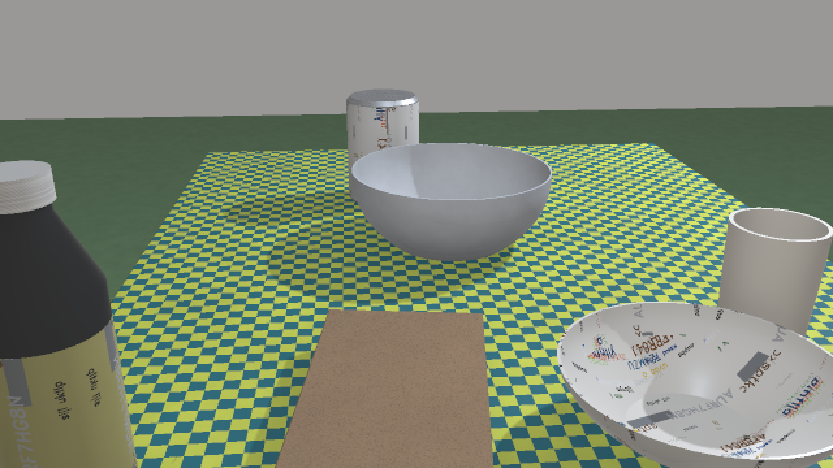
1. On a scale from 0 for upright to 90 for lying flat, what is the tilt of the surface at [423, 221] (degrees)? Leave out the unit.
13
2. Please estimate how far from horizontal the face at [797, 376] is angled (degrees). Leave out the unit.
48
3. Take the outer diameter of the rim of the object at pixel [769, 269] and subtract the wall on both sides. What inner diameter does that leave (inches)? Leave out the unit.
2
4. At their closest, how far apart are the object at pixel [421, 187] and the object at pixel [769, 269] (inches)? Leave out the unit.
6
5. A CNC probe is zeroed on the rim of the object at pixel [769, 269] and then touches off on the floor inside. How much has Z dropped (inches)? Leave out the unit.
4
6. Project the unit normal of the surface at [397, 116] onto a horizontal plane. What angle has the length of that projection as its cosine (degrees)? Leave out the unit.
0
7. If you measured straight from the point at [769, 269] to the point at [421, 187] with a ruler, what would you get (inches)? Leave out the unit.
14
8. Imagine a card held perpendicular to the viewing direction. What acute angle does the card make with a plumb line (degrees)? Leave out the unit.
22
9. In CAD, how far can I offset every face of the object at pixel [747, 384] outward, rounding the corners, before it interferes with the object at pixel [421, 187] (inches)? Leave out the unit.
6
